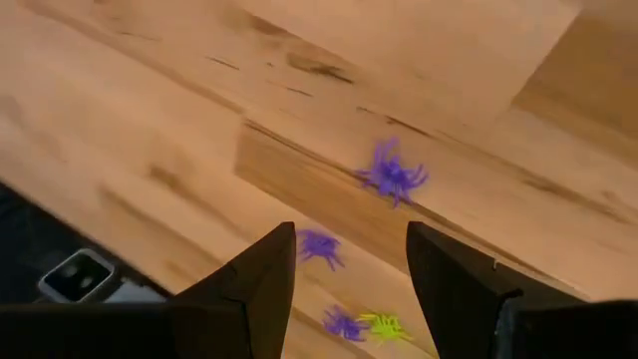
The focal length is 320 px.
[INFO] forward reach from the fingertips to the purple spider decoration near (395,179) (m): 0.04
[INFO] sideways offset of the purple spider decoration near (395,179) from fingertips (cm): 2 to the right
